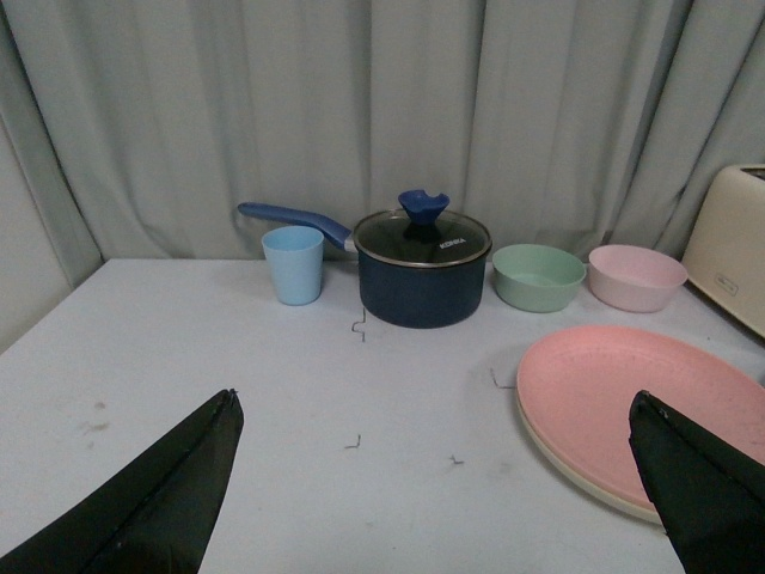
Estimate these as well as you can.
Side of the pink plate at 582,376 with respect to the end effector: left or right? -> Should be right.
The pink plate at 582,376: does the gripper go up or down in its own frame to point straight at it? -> Shift down.
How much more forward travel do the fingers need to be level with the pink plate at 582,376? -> 296 mm from the fingertips.
